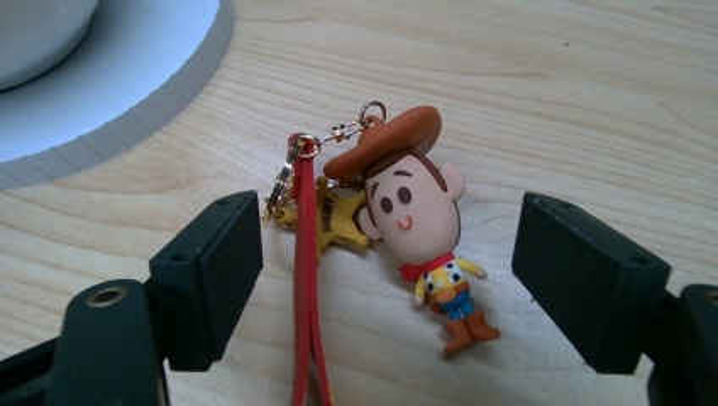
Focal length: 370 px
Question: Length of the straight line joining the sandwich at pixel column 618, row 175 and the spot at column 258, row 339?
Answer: I can't tell, because I don't see any sandwich.

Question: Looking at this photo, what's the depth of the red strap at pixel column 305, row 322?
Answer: The red strap at pixel column 305, row 322 sits about 4.2 in away.

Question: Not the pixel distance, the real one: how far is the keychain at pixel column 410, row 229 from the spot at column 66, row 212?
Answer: I'd say 5.1 in.

